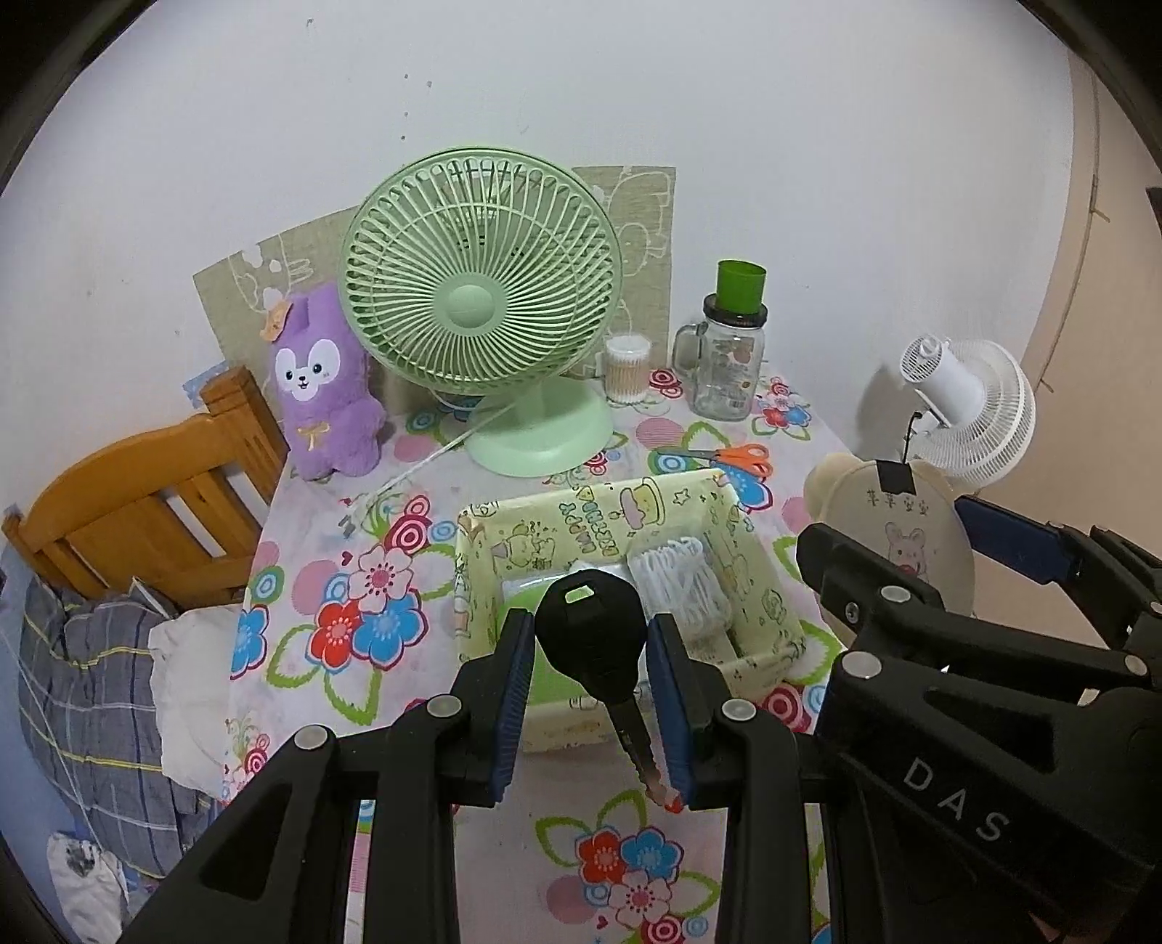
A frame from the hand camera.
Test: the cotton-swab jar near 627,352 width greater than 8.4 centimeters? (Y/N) N
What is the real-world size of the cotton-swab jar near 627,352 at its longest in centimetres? About 8.8 centimeters, I think.
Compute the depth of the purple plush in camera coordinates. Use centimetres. About 43.2 centimeters.
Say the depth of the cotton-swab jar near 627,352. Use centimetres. I'd say 50.2 centimeters.
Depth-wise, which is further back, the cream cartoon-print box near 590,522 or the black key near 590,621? The cream cartoon-print box sits farther back.
